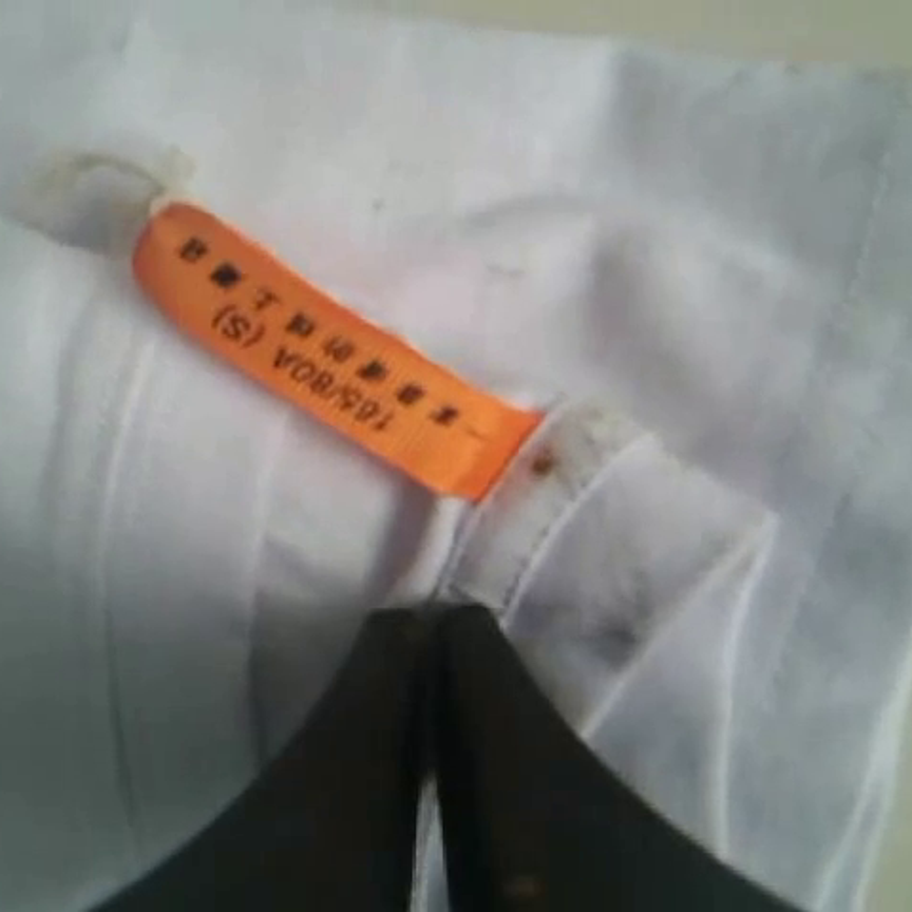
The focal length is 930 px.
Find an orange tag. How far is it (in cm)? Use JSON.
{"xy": [335, 352], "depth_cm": 11.1}
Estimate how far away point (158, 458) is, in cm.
11.5
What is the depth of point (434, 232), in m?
0.121
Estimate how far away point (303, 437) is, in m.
0.118
